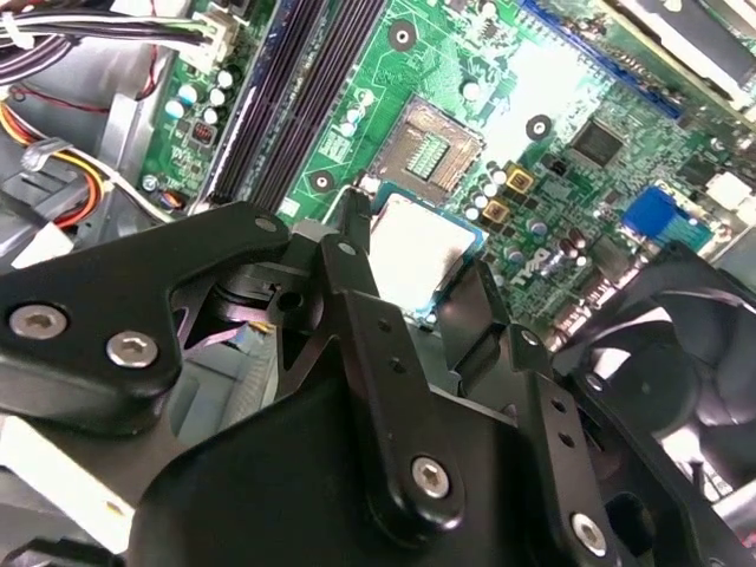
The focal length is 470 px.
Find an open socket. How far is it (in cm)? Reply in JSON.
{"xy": [428, 147], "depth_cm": 22.0}
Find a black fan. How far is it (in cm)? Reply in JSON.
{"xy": [669, 343], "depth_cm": 17.8}
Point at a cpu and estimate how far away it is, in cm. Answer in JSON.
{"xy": [416, 246], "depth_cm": 15.0}
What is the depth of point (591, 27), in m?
0.153
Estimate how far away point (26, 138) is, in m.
0.194
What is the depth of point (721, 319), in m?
0.167
